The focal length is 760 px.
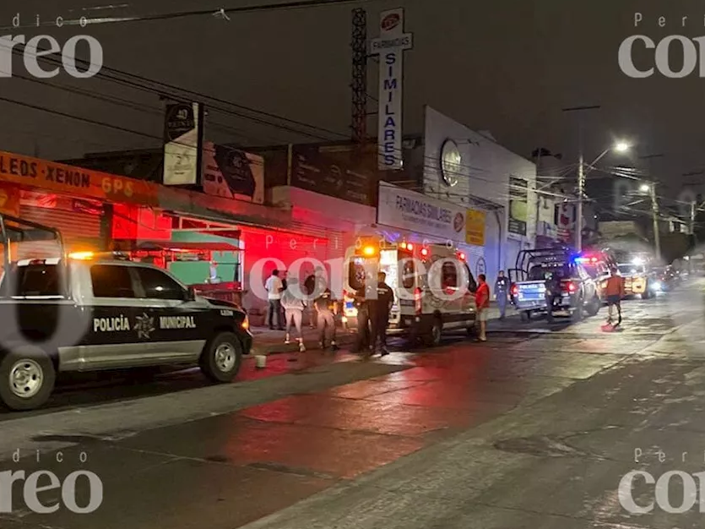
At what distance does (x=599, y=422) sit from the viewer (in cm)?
884

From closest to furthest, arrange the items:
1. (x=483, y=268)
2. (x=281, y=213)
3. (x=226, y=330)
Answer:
(x=226, y=330)
(x=281, y=213)
(x=483, y=268)

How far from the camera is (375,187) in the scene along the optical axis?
27554mm

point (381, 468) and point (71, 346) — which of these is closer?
point (381, 468)

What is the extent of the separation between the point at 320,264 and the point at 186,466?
18450 millimetres

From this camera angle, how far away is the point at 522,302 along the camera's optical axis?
24346 millimetres

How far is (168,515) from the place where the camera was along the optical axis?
554 cm

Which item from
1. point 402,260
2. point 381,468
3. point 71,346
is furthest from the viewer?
point 402,260

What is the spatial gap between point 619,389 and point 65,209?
12557 millimetres

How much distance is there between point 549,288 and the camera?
76.7ft

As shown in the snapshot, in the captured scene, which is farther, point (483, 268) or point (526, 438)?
point (483, 268)

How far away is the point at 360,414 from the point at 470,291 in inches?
421

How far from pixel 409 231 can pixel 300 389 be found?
1816 cm

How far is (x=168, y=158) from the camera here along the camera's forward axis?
62.2 ft

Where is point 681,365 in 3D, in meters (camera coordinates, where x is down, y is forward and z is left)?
(1.83, 13.67, -5.98)

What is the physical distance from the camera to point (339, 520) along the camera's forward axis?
544 cm

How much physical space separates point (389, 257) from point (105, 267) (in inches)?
307

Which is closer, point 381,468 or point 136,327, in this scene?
point 381,468

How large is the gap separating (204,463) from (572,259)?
19547 mm

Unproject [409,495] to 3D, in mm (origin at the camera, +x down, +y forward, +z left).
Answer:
(1843, 6024, -459)

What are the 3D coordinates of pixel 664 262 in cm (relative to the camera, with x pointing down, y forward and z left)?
(-15, 5390, -2228)

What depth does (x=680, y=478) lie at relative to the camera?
6494 millimetres

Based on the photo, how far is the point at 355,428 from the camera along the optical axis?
8.54m
